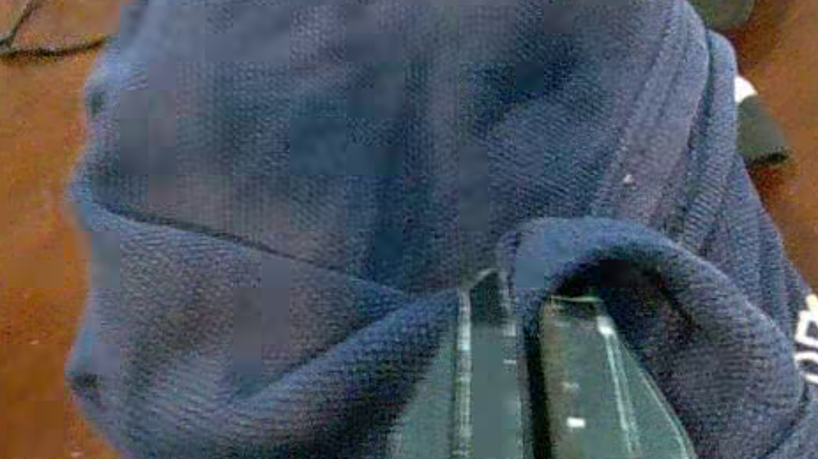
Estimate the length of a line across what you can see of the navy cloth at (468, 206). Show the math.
Physical span ~ 10.8 cm
Edges: (81, 222), (755, 195)
Span in pixels = sqrt((755 - 81)**2 + (222 - 195)**2) = 675 px
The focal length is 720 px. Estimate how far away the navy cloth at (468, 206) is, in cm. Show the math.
Depth = focal length * physical span / span in pixels = 720 * 10.8 / 675 = 11.5 cm
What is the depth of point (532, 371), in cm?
8.0
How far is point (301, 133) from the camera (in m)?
0.11
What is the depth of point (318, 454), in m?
0.10
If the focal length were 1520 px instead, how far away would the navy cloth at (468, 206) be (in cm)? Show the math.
Depth = focal length * physical span / span in pixels = 1520 * 10.8 / 675 = 24.3 cm
